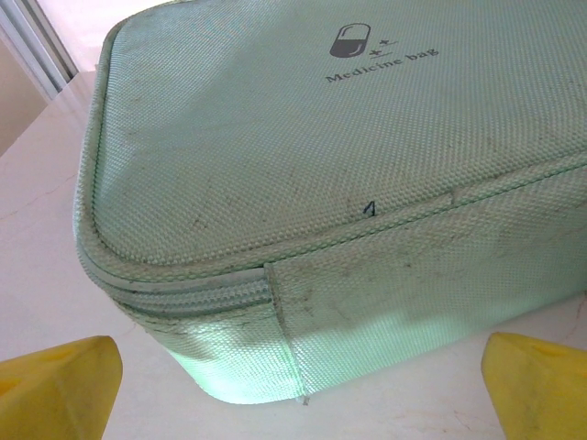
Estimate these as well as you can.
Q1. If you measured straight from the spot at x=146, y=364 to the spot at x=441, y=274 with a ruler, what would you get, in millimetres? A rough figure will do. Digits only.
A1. 140

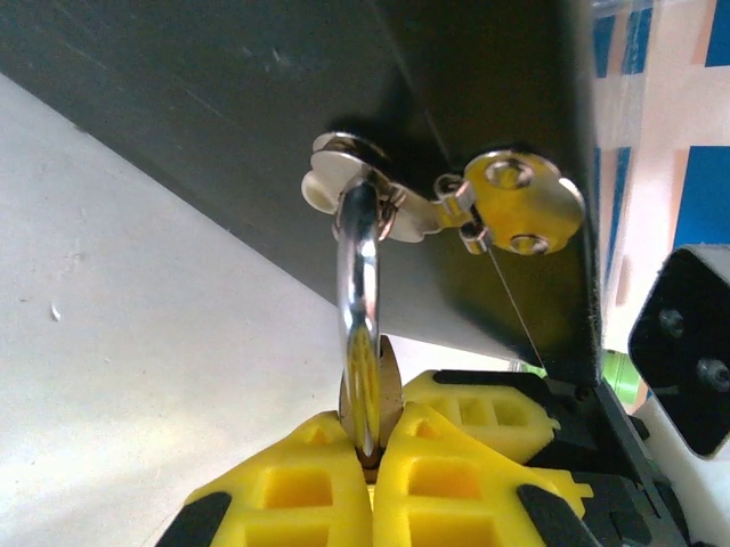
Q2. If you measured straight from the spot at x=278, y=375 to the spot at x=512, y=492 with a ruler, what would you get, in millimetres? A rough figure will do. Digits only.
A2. 97

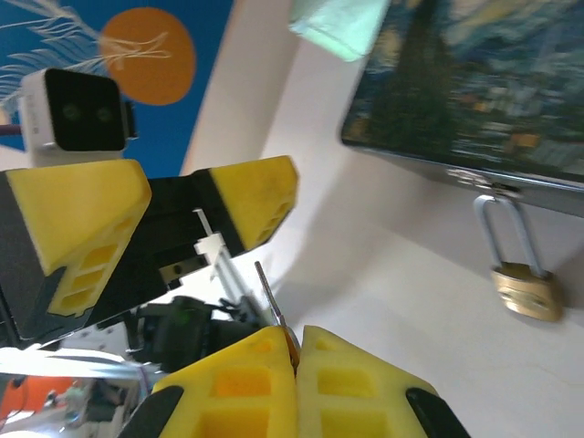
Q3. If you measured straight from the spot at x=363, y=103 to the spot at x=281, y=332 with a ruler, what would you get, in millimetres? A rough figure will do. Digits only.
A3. 194

